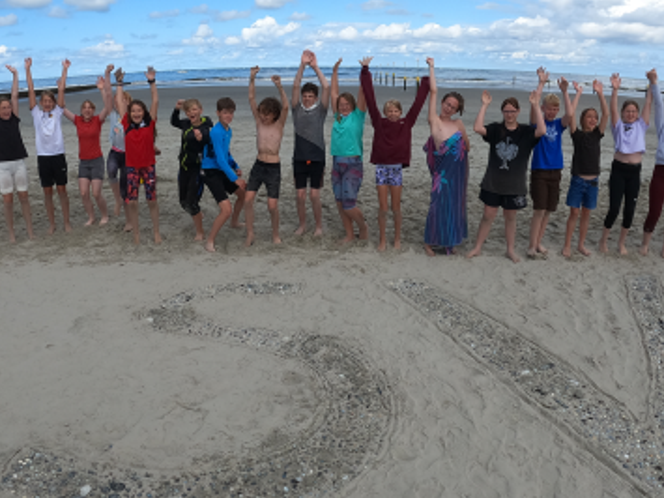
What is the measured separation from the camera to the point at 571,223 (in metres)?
7.71

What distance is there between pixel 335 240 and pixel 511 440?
4355 millimetres

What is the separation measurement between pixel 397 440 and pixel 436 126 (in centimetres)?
403

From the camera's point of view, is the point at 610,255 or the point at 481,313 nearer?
the point at 481,313

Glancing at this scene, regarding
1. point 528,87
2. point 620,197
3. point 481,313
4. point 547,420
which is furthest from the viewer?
point 528,87

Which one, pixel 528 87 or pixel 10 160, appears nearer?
pixel 10 160

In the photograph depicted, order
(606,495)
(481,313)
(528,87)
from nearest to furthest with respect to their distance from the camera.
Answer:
(606,495) < (481,313) < (528,87)

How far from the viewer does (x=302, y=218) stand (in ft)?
27.7

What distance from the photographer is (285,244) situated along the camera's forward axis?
820 centimetres

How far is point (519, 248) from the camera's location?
8.11 meters

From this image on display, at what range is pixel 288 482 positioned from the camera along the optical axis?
13.2 ft

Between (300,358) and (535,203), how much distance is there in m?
3.65

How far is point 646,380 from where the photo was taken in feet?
17.0

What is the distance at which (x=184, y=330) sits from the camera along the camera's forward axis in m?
6.04

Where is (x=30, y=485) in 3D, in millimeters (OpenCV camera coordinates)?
(-1898, 1487, 3998)

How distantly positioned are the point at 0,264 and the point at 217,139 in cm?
306

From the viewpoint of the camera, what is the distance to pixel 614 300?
659cm

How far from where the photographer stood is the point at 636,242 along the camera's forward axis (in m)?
8.44

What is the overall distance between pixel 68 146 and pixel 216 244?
10.00m

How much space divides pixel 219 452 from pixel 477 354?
2440 mm

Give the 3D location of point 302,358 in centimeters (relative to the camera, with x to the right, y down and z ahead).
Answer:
(-26, 96, 554)

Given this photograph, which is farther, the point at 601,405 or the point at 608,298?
the point at 608,298

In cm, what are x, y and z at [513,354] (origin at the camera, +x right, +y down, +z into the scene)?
(161, 93, 554)
